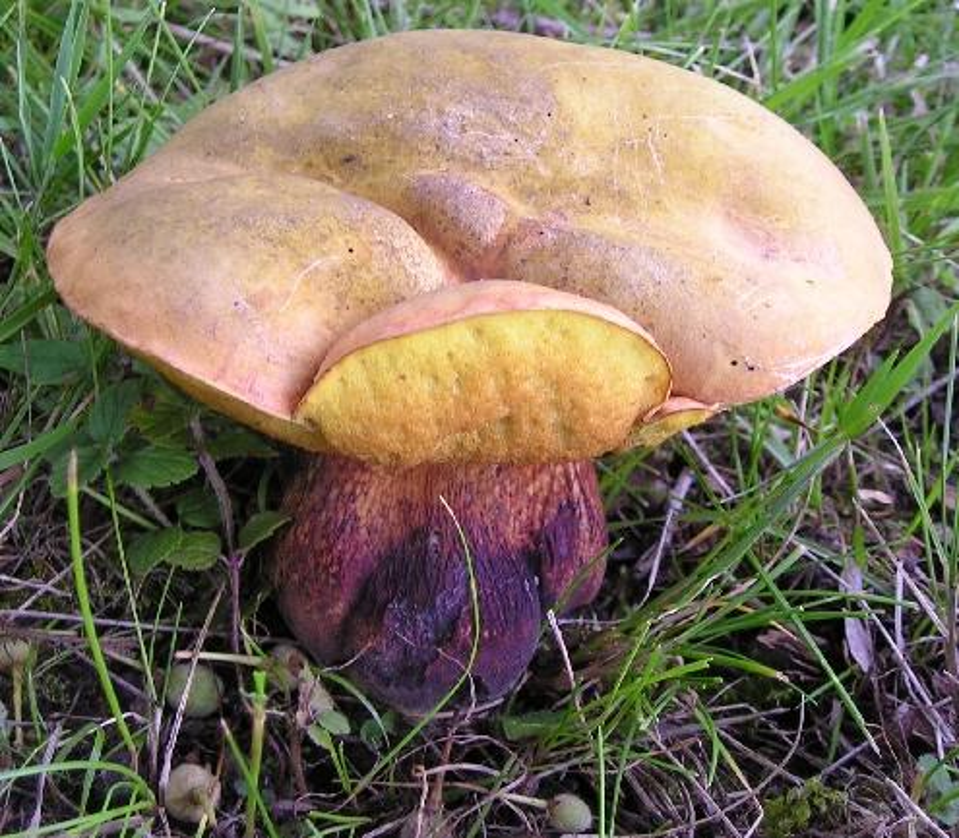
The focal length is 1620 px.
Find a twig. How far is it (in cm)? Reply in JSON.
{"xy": [667, 529], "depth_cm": 31.2}
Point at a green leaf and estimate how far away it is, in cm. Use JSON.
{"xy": [155, 467], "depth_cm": 27.6}
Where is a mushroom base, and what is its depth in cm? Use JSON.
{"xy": [421, 569], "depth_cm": 27.3}
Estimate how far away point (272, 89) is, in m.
0.274
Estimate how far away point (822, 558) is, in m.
0.312
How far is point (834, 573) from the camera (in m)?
0.306
